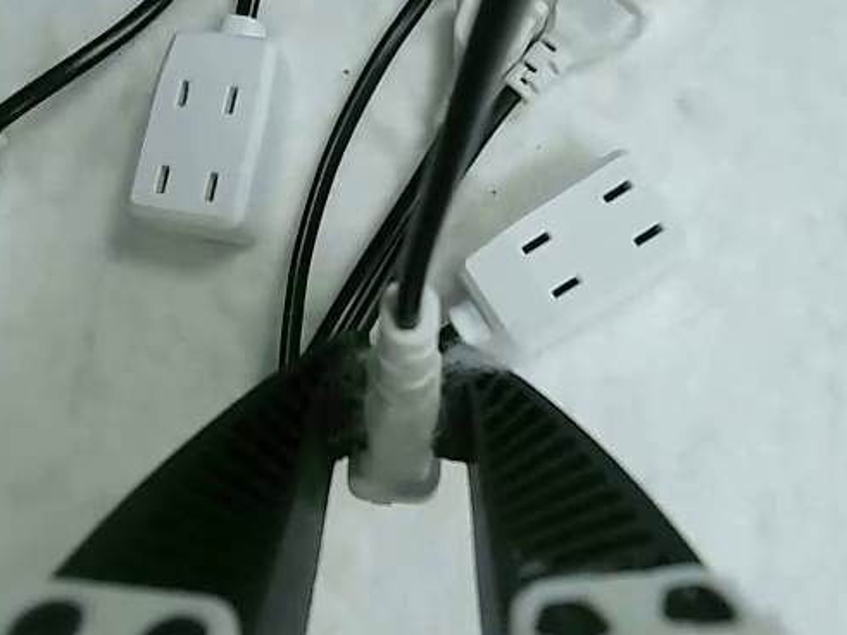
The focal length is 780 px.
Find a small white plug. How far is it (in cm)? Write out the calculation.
Position in the image: (602, 7)
Endpoints: (557, 1), (625, 43)
Apparent size = sqrt((625 - 557)**2 + (43 - 1)**2) = 80 px
Actual size ~ 2.0 cm
Distance = focal length * actual size / apparent size = 780 * 2.0 / 80 = 19.5 cm
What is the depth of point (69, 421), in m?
0.191
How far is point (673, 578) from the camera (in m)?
0.079
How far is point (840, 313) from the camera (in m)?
0.185
